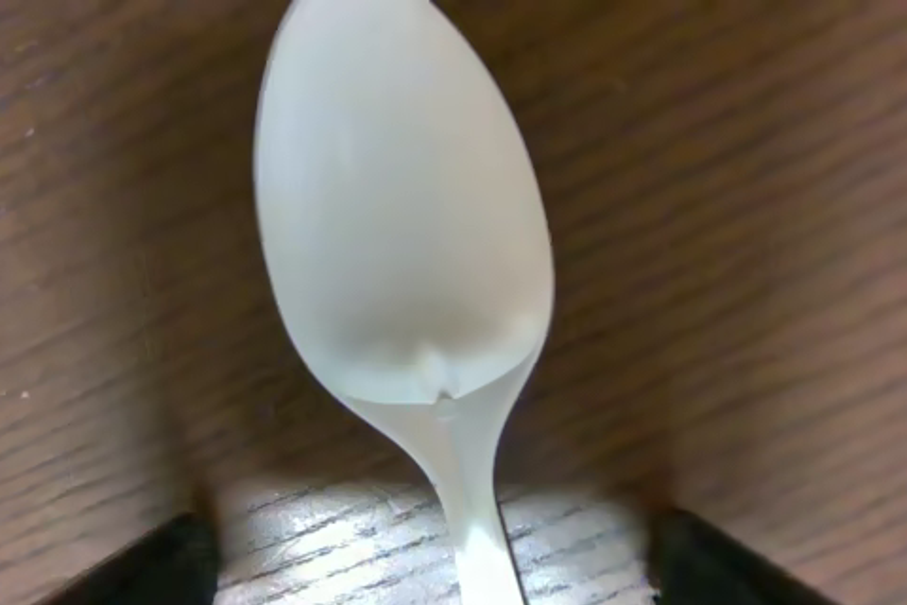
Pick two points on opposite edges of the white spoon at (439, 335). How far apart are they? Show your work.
True size ≈ 3.6 cm
Opposite edges: (304, 360), (551, 316)
Size in the image = √((551 − 304)² + (360 − 316)²) = 251 px
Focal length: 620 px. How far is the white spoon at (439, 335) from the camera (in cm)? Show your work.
Distance = focal length × true size ÷ size in the image = 620 × 3.6 ÷ 251 = 8.9 cm
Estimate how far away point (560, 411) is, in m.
0.09
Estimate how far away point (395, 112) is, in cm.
8.1
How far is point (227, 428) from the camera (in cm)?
9.3
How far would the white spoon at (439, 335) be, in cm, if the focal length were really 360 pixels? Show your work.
Distance = focal length × true size ÷ size in the image = 360 × 3.6 ÷ 251 = 5.2 cm
